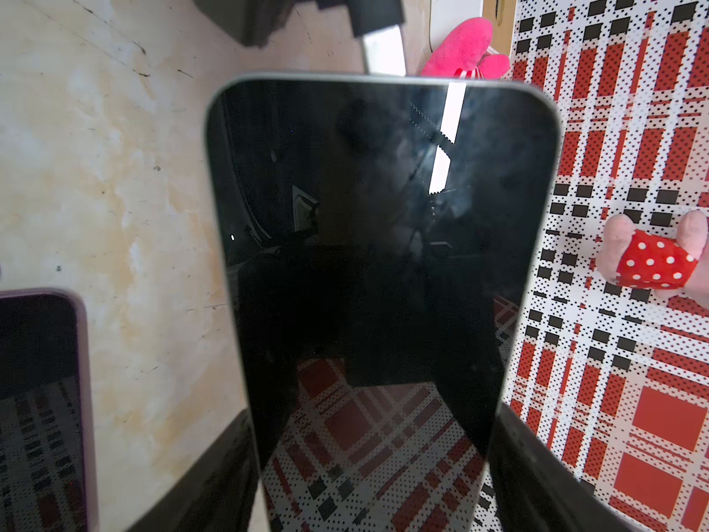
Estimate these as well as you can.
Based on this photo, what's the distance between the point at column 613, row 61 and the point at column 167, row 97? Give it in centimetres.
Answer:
60.3cm
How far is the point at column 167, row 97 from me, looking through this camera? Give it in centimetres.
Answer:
17.2cm
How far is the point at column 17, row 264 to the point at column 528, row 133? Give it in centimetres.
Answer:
20.9cm
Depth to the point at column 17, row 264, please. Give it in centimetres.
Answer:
14.4cm
